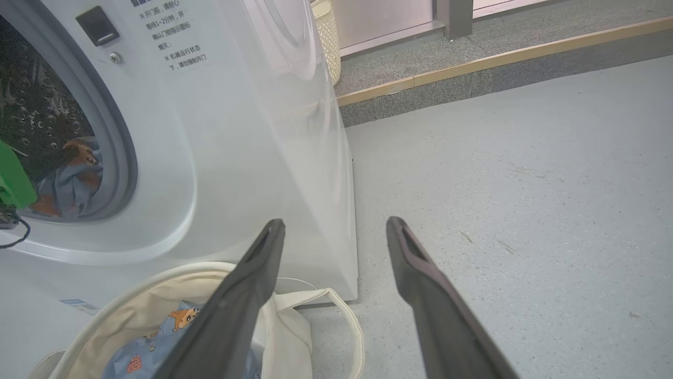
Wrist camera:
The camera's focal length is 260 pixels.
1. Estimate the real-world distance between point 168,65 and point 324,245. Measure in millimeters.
approx 243 millimeters
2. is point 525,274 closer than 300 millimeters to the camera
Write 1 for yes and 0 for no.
0
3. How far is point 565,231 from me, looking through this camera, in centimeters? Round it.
I'd estimate 46 centimeters.
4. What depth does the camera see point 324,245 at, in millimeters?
It's roughly 333 millimeters from the lens.
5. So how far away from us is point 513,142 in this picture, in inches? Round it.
Somewhere near 26 inches.
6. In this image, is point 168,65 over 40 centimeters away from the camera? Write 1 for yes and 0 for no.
0
